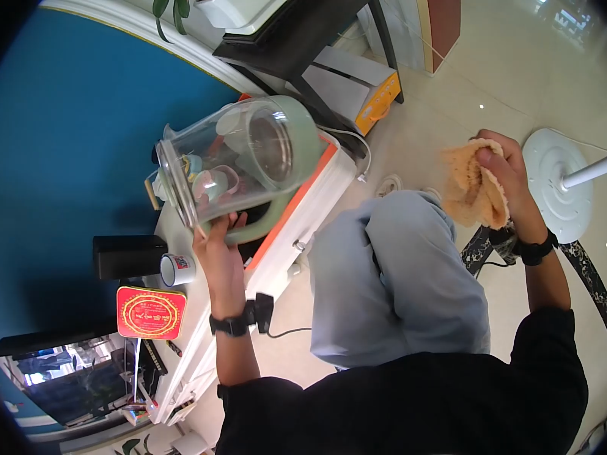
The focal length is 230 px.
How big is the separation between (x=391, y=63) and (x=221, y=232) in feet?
2.17

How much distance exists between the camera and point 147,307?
0.48m

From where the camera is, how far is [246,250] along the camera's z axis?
0.55 meters

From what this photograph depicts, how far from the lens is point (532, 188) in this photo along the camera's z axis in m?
0.50

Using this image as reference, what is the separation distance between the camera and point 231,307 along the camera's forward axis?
30.7 centimetres

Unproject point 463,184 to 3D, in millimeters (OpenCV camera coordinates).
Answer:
(159, -43, 191)

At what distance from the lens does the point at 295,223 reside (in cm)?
60.8

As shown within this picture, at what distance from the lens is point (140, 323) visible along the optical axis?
0.49 meters

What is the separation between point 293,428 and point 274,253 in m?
0.89

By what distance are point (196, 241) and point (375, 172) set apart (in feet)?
2.22

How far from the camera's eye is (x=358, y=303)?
0.33 m

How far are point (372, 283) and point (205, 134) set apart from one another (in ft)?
1.83

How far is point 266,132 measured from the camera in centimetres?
31.9

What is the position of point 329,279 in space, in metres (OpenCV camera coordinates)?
(0.037, 0.074, 0.328)

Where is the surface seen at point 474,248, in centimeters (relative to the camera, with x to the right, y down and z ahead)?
(58.1, 7.2, 64.0)

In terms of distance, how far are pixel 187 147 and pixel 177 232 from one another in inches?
9.08

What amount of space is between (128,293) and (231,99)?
597 mm

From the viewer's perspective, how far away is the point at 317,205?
645 millimetres
